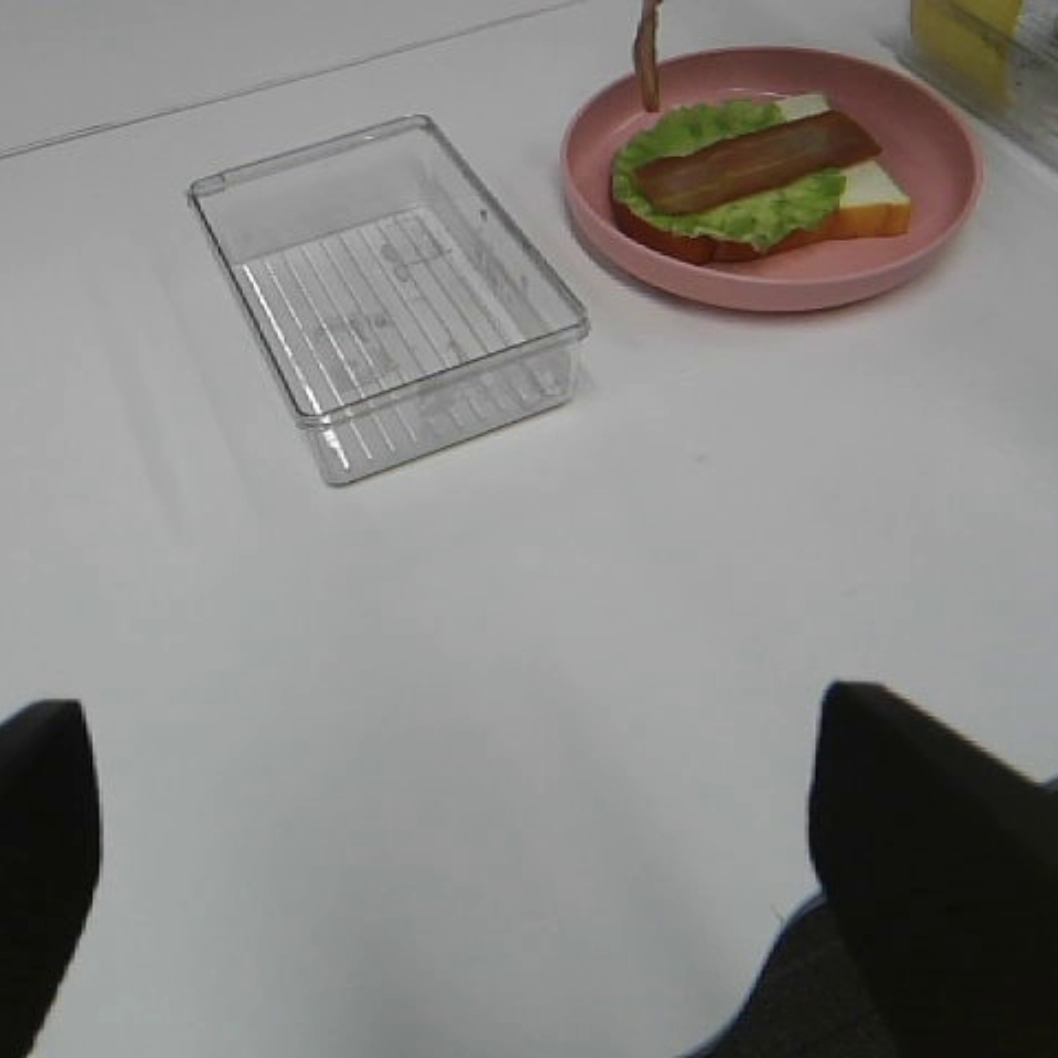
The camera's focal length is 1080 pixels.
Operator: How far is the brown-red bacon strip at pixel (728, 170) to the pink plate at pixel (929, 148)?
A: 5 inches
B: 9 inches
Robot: A: 5 inches
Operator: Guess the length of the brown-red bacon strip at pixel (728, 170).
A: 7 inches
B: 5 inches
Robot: B: 5 inches
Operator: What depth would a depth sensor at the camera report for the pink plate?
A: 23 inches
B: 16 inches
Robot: A: 23 inches
